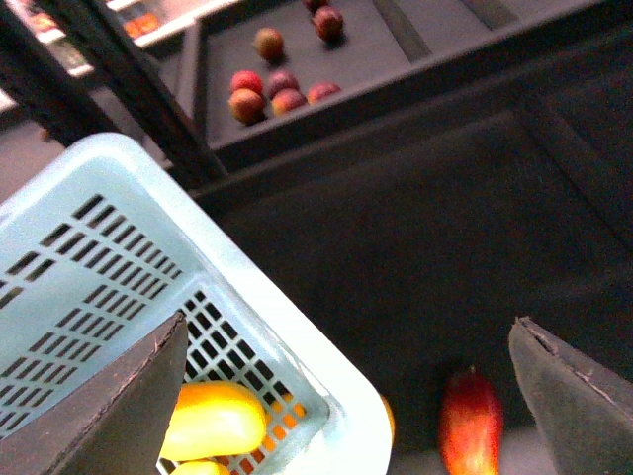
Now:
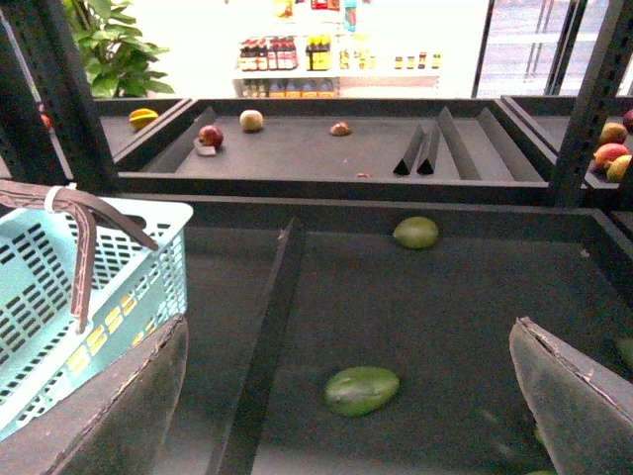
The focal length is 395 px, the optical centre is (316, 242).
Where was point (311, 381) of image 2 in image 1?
hidden
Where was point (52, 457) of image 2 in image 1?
on the gripper
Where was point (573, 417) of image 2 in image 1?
on the gripper
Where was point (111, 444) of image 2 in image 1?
on the gripper
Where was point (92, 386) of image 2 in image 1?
on the gripper
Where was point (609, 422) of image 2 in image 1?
on the gripper
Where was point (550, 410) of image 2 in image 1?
on the gripper
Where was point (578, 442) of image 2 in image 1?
on the gripper
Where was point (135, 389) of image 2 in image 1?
on the gripper
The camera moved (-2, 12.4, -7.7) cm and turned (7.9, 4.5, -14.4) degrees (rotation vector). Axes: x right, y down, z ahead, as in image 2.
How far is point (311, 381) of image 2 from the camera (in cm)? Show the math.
Match in image 1: hidden, so can't triangulate
Estimated depth ≈ 57.2 cm
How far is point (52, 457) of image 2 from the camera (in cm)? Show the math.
Match in image 1: it moves with the camera, so can't triangulate
Estimated depth ≈ 5.8 cm
